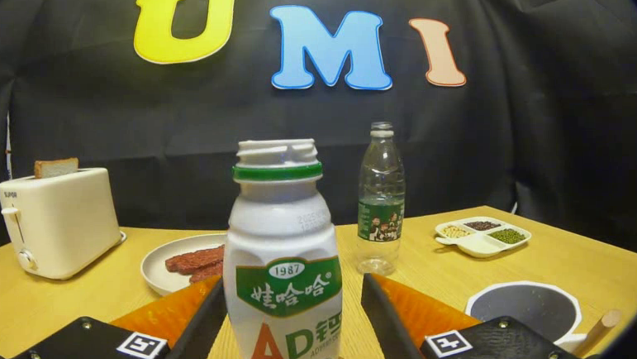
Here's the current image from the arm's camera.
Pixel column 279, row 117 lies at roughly 61 cm from the camera.
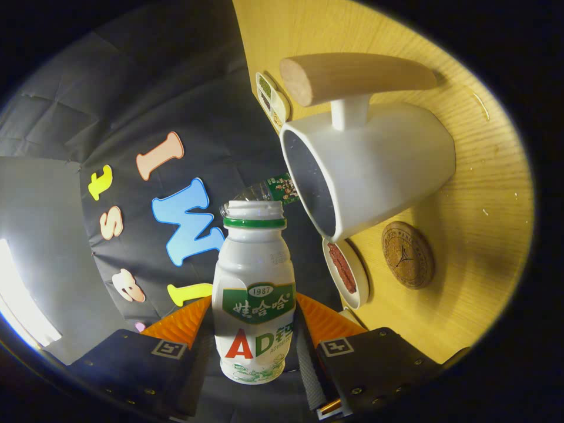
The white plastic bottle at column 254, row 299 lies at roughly 9 cm from the camera.
